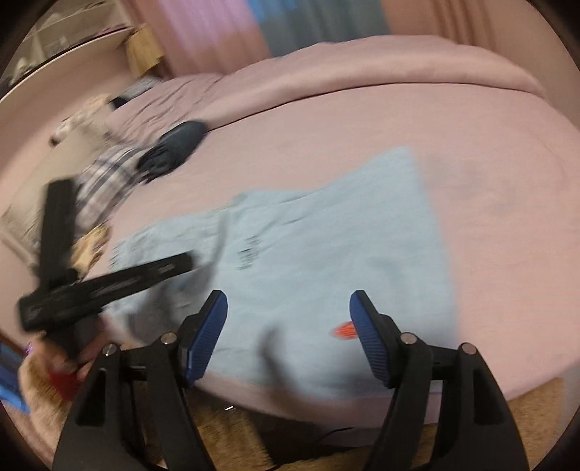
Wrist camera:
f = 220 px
how far the spot at (244,69) from the spot at (293,410)
[A] 102.1 cm [B] 70.3 cm [C] 148.1 cm
[C]
Of the two, the spot at (244,69) and the spot at (288,274), which is closest to the camera?
[A] the spot at (288,274) [B] the spot at (244,69)
[A]
Between the spot at (187,100) and the spot at (369,191), how far is it?
[A] 112.2 cm [B] 67.0 cm
[A]
Identify whichever of the spot at (293,410) and the spot at (187,100) lies farther from the camera.
[A] the spot at (187,100) [B] the spot at (293,410)
[A]
What's the range from the camera to the spot at (371,98)?
[A] 39.7 cm [B] 15.5 cm [C] 24.8 cm
[A]
Compare the spot at (369,191) with the spot at (368,144): which one is closer to the camera?
[A] the spot at (369,191) [B] the spot at (368,144)
[A]
